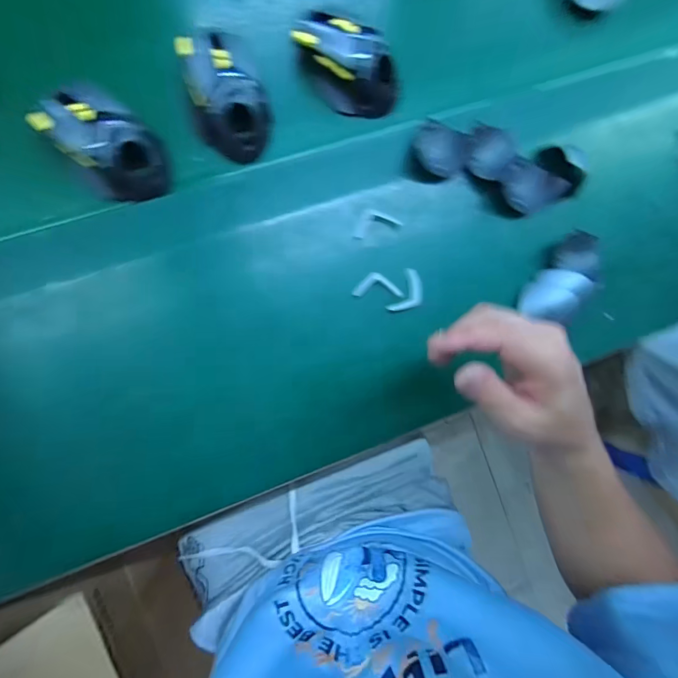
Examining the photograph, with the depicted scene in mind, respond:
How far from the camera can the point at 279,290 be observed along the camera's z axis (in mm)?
362

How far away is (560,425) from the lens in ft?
0.771

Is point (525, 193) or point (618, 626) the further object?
point (525, 193)

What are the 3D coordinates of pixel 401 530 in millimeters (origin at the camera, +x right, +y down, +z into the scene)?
(77, 236, 423)

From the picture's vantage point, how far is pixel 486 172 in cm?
35.2

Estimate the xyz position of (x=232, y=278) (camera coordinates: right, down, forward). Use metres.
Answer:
(-0.114, -0.064, 0.367)

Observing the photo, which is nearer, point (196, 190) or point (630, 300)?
point (196, 190)

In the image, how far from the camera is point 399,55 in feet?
1.259

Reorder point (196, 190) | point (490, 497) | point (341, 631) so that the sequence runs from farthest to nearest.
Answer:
1. point (490, 497)
2. point (196, 190)
3. point (341, 631)

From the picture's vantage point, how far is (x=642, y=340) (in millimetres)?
391

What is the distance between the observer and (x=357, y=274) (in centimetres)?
34.9

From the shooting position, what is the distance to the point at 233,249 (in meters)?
0.362

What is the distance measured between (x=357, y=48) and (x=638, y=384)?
1.512 feet

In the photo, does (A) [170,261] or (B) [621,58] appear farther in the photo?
(B) [621,58]

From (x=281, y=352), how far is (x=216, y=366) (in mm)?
76

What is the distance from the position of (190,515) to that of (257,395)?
0.132 m

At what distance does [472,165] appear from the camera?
352 millimetres

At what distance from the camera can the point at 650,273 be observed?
38.7cm

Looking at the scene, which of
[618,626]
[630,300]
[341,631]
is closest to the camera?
[618,626]

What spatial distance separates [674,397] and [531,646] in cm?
28.5

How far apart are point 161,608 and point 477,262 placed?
32.44 inches

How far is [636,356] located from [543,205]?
20.6cm

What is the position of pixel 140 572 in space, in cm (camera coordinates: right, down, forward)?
(-37.4, 44.0, 64.7)
